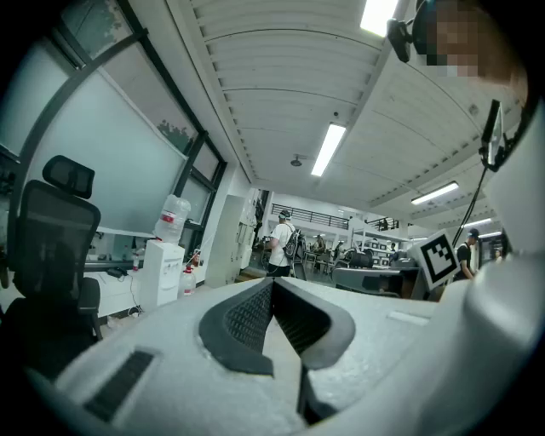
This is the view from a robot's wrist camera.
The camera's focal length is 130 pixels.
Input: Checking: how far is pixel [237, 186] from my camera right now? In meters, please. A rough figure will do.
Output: 3.05 meters, roughly.
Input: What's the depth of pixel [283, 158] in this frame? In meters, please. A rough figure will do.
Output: Approximately 2.75 meters.
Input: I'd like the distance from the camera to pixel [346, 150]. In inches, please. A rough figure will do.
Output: Maybe 78 inches.
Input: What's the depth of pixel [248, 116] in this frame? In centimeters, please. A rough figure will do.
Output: I'd estimate 176 centimeters.
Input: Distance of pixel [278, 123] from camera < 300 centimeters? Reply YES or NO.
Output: YES.
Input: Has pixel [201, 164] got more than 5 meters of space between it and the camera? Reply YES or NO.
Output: NO.
